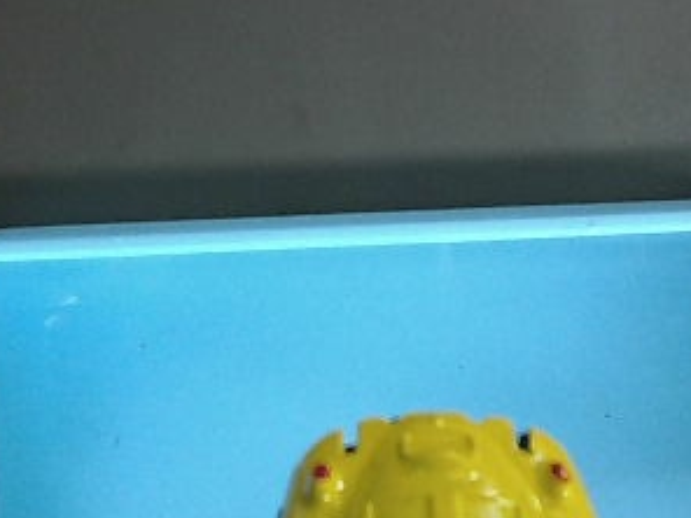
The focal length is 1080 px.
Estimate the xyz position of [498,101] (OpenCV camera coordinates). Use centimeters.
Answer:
(4.9, -5.1, 34.3)

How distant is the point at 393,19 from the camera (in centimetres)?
33.9

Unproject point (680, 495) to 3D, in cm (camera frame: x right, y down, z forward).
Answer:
(10.9, 7.6, 35.9)

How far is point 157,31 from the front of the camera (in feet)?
1.105

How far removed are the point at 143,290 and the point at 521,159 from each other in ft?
0.420

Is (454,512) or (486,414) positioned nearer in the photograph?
(454,512)

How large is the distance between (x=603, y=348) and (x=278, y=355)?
10.5 cm

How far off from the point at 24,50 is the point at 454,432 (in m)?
0.230

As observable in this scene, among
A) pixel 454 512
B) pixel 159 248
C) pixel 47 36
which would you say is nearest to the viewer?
pixel 454 512

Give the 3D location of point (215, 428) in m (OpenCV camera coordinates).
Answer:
(-0.041, 0.054, 0.351)

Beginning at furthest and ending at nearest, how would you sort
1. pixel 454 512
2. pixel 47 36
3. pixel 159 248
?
pixel 47 36 → pixel 159 248 → pixel 454 512

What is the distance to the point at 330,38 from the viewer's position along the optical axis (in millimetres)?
339

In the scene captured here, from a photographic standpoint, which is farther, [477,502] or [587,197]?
[587,197]

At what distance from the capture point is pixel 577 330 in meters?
0.351

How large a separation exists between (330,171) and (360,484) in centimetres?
19.6

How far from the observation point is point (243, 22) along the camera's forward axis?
337 millimetres

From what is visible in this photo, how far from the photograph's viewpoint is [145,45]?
337 mm

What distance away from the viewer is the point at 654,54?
0.343m

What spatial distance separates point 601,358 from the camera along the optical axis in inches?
13.89

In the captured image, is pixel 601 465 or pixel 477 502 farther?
pixel 601 465

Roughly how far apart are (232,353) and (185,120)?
76mm

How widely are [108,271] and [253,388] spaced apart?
0.059 metres

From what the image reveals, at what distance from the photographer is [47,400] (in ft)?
1.144
